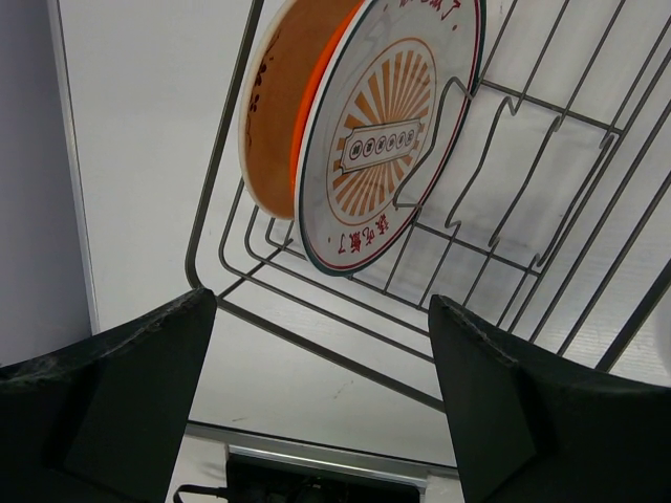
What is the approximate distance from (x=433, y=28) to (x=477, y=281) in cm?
19.1

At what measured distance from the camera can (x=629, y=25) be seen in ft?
0.888

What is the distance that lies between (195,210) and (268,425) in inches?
8.95

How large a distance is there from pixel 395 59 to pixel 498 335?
6.39 inches

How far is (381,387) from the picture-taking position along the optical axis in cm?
37.8

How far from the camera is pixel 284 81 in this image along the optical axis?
21.4 centimetres

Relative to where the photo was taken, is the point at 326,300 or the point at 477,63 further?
the point at 326,300

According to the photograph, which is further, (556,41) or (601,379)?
(556,41)

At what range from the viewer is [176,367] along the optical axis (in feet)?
0.385

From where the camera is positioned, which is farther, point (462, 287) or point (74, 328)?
point (74, 328)

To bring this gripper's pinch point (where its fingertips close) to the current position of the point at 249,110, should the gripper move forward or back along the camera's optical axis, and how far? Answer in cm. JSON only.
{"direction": "forward", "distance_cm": 5.9}

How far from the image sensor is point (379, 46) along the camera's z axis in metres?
0.192

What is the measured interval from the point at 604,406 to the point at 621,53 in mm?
315

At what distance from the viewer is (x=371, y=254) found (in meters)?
0.283

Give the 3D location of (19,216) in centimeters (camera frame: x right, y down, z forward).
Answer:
(-29.6, -3.7, 38.1)

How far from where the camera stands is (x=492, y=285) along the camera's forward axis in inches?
13.10

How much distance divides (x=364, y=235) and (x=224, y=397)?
255 mm

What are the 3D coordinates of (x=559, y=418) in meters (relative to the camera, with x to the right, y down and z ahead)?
(0.034, 0.025, 0.062)

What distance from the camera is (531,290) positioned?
1.075 feet

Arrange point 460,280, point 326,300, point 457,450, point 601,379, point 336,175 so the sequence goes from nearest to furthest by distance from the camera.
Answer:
point 601,379 → point 457,450 → point 336,175 → point 460,280 → point 326,300

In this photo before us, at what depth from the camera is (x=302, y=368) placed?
391mm

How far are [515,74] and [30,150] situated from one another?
0.426 metres

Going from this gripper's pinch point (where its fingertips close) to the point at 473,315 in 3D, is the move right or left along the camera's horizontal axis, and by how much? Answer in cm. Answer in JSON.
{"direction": "right", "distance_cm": 4.5}

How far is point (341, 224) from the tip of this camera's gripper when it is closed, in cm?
10.1

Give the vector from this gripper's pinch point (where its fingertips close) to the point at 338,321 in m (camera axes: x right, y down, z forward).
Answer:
(0.008, 0.042, 0.221)

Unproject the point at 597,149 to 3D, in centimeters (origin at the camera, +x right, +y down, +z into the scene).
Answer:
(18.8, -7.6, 29.3)

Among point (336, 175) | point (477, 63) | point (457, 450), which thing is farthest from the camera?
point (477, 63)
